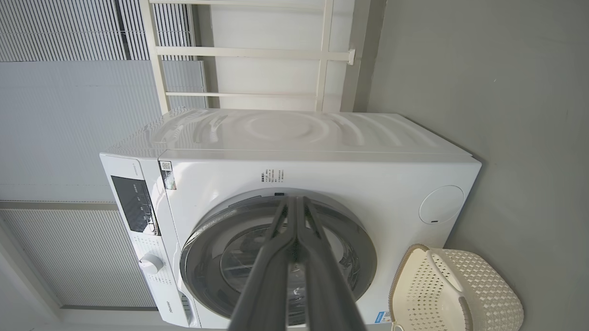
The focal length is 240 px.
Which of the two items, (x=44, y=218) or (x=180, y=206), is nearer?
(x=180, y=206)

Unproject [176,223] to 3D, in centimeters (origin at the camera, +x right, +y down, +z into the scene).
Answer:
(-25.7, 12.7, 50.7)

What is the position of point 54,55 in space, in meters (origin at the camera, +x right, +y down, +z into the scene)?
(-1.083, -0.496, 0.985)

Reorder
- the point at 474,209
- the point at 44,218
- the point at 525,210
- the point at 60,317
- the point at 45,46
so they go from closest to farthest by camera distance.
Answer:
the point at 525,210 < the point at 474,209 < the point at 45,46 < the point at 44,218 < the point at 60,317

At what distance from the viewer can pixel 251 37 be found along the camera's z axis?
40.59 inches

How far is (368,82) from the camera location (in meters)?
1.005

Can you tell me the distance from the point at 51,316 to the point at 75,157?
56.12 inches

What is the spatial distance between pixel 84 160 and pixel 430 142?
1.563m

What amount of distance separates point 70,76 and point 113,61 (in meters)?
0.229

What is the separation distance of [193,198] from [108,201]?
1.203 meters

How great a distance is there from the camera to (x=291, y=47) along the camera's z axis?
1053mm

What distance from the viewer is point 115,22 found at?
953 millimetres

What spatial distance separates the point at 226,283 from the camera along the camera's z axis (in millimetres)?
592

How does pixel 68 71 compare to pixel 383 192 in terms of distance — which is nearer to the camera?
pixel 383 192

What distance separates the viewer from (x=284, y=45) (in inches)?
41.34

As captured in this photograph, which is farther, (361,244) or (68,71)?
(68,71)

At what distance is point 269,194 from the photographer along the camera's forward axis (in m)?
0.464

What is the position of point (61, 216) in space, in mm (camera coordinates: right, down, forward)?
(-1398, 305, 1334)

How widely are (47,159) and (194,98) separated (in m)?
0.895

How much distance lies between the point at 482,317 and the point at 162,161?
611 mm

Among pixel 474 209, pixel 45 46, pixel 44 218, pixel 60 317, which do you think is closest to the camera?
pixel 474 209

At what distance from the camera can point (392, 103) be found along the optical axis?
0.873 m

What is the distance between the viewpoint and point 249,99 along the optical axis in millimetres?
1107
